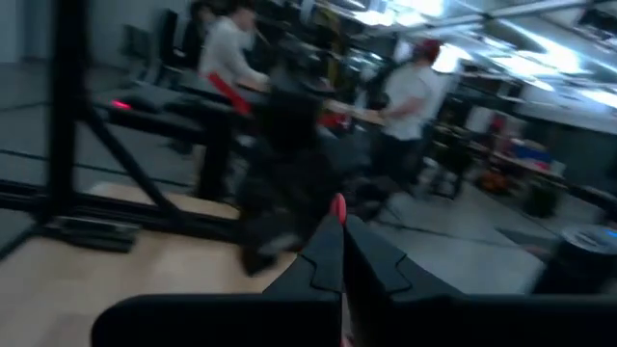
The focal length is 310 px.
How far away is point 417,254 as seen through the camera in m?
2.871

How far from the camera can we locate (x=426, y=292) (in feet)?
0.191

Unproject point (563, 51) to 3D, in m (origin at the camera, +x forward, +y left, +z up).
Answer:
(4.329, -3.520, 1.729)

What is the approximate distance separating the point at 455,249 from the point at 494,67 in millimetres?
2958

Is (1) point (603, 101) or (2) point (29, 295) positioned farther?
(1) point (603, 101)

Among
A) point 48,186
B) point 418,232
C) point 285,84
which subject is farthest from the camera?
point 418,232

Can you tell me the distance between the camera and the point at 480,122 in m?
4.527

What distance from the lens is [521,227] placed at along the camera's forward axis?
14.938ft

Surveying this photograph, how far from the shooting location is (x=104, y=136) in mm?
580

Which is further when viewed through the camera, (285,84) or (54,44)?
(54,44)

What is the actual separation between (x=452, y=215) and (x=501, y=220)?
1.051 metres

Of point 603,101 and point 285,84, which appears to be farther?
point 603,101

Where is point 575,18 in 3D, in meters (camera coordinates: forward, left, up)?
(4.071, -3.455, 2.053)

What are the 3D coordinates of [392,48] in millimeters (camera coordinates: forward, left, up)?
(4532, -1181, 1839)

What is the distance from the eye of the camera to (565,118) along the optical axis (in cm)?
449.8

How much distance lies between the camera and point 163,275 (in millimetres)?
531

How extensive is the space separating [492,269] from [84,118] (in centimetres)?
337.6

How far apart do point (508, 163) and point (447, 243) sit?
2510 mm

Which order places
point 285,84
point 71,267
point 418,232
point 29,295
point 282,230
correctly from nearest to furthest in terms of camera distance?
point 282,230, point 285,84, point 29,295, point 71,267, point 418,232

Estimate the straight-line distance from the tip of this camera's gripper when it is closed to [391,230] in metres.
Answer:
3.257

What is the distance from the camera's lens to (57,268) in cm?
47.9

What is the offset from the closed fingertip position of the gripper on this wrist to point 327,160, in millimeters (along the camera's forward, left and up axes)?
(176, -4, 32)

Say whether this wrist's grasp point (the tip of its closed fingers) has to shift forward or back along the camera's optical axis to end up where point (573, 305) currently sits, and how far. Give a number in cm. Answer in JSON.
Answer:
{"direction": "back", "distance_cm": 7.4}

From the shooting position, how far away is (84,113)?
0.548 metres

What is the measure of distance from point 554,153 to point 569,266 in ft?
15.962

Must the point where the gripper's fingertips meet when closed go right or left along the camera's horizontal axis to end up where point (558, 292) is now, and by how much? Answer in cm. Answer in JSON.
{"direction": "right", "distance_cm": 64.2}

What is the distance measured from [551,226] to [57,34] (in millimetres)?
5911
